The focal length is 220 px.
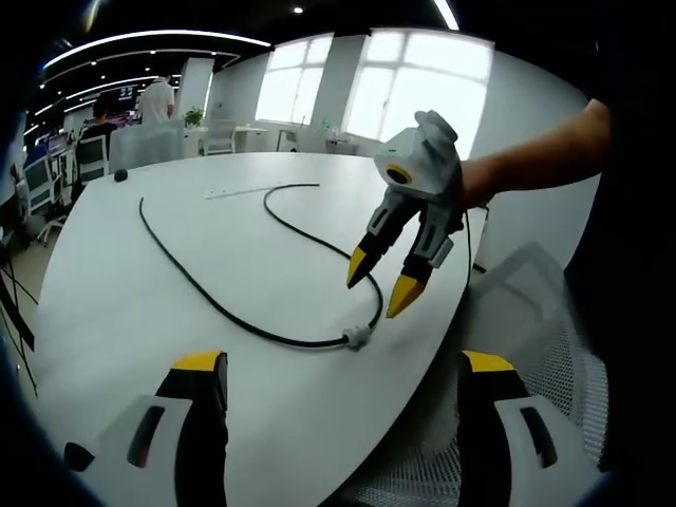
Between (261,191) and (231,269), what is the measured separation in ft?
1.223

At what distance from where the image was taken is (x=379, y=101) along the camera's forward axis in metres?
2.451

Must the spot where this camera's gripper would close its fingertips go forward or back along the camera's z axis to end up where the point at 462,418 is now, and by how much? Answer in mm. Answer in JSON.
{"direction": "back", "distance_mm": 56}

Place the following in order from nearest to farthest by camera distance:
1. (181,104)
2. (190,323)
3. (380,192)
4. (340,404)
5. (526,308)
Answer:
(340,404), (190,323), (526,308), (380,192), (181,104)

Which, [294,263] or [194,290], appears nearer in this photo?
[194,290]

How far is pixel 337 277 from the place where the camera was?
354mm

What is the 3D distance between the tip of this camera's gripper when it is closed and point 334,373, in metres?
0.114

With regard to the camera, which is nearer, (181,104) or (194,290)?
(194,290)

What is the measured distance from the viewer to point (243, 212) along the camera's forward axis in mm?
467

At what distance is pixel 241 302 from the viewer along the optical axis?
260mm

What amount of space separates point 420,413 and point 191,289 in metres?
0.318

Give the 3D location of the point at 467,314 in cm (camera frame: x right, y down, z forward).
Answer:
(23.7, 10.9, 36.6)

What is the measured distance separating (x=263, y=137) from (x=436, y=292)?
383.6 centimetres

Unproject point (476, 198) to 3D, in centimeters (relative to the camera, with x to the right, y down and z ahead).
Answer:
(15.7, -6.8, 22.0)

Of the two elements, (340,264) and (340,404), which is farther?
(340,264)

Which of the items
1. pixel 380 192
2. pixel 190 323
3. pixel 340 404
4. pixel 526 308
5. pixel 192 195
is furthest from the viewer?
pixel 380 192

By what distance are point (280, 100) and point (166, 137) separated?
3661 mm

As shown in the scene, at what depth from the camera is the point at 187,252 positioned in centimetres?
30.6

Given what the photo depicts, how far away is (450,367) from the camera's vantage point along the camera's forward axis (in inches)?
9.77

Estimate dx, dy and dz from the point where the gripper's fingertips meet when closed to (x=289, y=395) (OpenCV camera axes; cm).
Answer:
(-5.2, 7.2, 6.1)

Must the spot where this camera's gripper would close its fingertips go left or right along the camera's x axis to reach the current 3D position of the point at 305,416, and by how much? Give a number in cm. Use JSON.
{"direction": "left", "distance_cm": 3.6}

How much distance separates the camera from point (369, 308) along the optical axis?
30.7cm

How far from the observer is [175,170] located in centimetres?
65.8

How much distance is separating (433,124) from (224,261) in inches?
13.03

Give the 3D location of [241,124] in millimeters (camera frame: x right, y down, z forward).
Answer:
(-2461, -3244, 4382)

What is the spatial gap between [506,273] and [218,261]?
1.641 ft

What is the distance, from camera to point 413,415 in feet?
0.611
